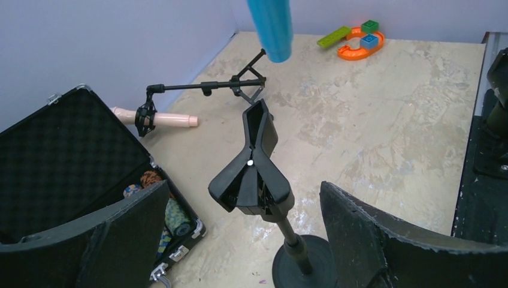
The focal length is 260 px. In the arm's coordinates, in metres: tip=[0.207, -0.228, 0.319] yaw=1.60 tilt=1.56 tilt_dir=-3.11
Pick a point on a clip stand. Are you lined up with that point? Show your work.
Clip stand: pixel (251, 174)
Where the gripper would land if lowered vertically: (247, 193)
Error right in the picture ~ 0.003 m
Error up in the picture ~ 0.012 m
Picture right, in the arm's axes = (cos(yaw), sin(yaw)) = (cos(1.60), sin(1.60)) = (-0.029, 1.000)
Picture up, in the arm's axes = (-sin(yaw), cos(yaw)) = (-1.000, -0.029)
Move = error right * picture right + error up * picture up = 0.003 * (-0.029, 1.000) + 0.012 * (-1.000, -0.029) = (-0.012, 0.003) m
Goal = tip + move = (0.207, -0.228) + (-0.012, 0.003) = (0.195, -0.225) m
Length of the move = sqrt((-0.012)**2 + 0.003**2) = 0.012 m
Lined up (within 0.02 m)? 0.012 < 0.02, so yes
